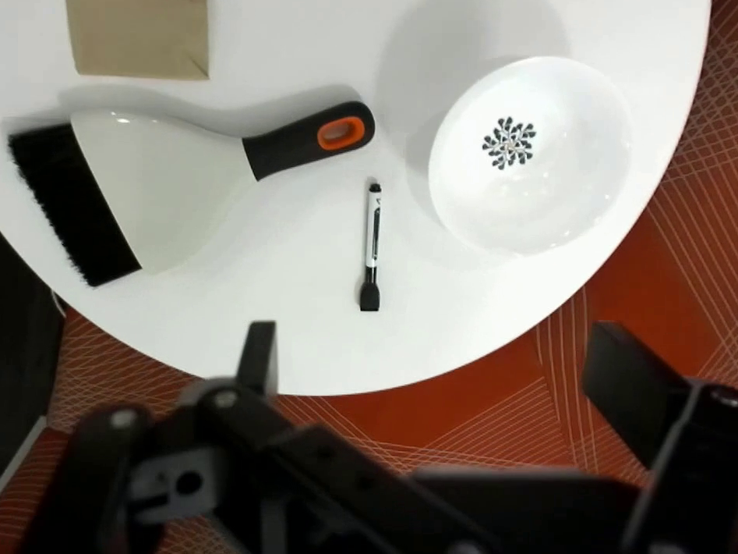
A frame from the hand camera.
The marker near (372, 229) is at a depth of 50.3 centimetres.
Of the pair the point at (602, 436) and the point at (6, 441), the one farther out is the point at (6, 441).
Between the point at (116, 355) and the point at (145, 299), the one more in the foreground is the point at (145, 299).
Weighing the point at (65, 461) against the point at (133, 395) for camera distance, the nearer is the point at (65, 461).
The z-distance from the camera to the point at (107, 342) is 85.8 centimetres.
